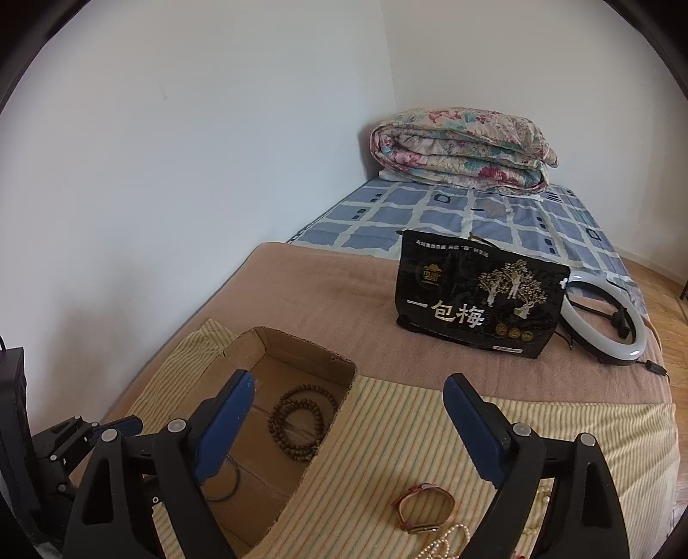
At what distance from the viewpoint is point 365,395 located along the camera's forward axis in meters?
0.323

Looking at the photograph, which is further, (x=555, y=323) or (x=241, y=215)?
(x=241, y=215)

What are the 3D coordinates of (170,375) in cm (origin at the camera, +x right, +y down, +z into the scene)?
(-29.9, 13.1, 36.3)

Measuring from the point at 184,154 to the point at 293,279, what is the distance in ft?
1.137

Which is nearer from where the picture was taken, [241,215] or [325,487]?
[325,487]

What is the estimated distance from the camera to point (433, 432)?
269mm

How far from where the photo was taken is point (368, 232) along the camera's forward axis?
67.4cm

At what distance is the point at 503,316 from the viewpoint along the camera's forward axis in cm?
30.9

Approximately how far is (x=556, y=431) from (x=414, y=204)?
2.444 feet

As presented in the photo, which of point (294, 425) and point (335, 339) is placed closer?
point (294, 425)

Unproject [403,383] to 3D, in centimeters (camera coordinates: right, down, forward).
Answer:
(7.4, 11.1, 33.0)

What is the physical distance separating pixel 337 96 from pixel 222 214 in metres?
0.620

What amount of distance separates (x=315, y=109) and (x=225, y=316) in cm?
66.4

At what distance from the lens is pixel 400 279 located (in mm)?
361

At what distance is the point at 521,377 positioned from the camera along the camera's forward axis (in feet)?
0.987

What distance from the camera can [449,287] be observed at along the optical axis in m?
0.334

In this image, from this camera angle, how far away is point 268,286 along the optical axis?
20.64 inches
